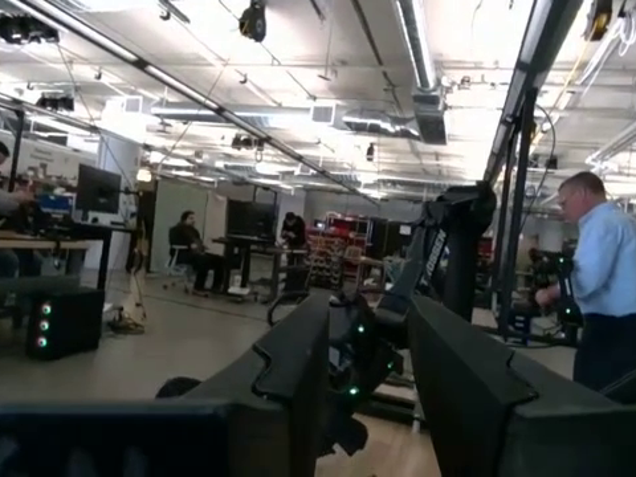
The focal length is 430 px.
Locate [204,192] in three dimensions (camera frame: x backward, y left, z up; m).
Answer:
(-5.464, 1.415, 0.573)

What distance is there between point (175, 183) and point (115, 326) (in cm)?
199.7

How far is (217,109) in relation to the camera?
17.494ft

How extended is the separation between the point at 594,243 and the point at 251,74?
13.008 ft

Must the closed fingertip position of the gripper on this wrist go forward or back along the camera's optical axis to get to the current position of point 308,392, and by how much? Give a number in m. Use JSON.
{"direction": "back", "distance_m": 0.039}

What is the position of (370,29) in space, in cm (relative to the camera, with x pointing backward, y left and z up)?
(-361.2, -44.5, 176.5)

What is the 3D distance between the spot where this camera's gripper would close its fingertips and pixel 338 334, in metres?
0.441

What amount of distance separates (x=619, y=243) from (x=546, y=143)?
3434 millimetres

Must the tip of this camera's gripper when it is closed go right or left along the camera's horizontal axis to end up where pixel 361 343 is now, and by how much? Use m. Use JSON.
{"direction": "right", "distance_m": 0.039}

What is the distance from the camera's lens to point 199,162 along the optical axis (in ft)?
18.467

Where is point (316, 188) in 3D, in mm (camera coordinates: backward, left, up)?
(-5609, 20, 645)

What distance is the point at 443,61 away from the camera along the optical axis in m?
3.843

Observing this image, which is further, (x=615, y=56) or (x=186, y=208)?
(x=186, y=208)

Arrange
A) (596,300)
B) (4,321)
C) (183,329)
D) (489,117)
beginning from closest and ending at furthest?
(596,300)
(4,321)
(183,329)
(489,117)

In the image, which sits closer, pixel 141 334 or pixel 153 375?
pixel 153 375

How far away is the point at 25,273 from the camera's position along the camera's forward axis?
11.103 ft

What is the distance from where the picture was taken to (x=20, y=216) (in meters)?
3.345

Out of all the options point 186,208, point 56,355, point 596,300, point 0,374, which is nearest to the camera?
point 596,300

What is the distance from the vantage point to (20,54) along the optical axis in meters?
4.679

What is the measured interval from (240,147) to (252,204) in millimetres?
752

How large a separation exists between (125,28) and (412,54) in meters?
2.655

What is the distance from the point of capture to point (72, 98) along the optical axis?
524.3cm

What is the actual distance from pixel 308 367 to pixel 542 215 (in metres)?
5.065

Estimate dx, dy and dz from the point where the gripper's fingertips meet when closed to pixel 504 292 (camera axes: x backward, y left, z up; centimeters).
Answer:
(-171.5, -79.5, -21.3)

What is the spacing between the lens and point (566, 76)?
3479 mm

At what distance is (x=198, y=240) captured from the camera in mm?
5337
